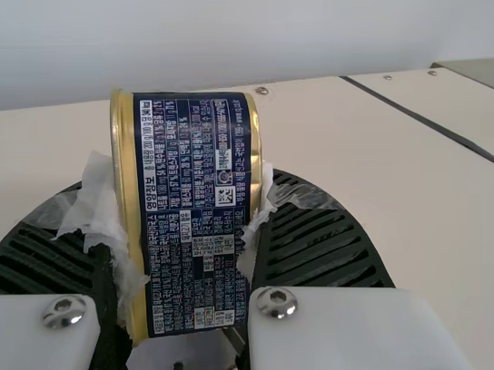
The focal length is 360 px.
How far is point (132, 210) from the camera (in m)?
0.105
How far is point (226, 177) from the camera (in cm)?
10.9
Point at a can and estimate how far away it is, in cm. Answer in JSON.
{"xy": [188, 160], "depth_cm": 10.5}
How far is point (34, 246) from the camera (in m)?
0.089
